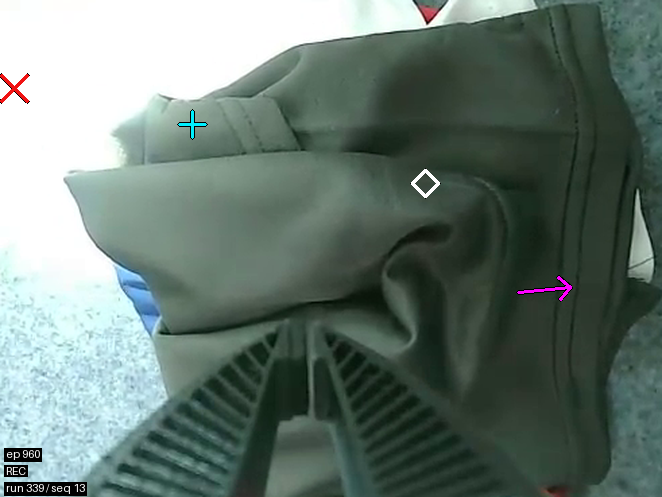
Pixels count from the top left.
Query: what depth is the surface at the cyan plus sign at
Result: The surface at the cyan plus sign sits about 0.200m away.
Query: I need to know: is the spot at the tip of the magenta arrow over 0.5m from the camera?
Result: No.
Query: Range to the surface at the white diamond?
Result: About 0.192m from the camera.
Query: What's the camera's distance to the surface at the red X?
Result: Close to 0.322m.
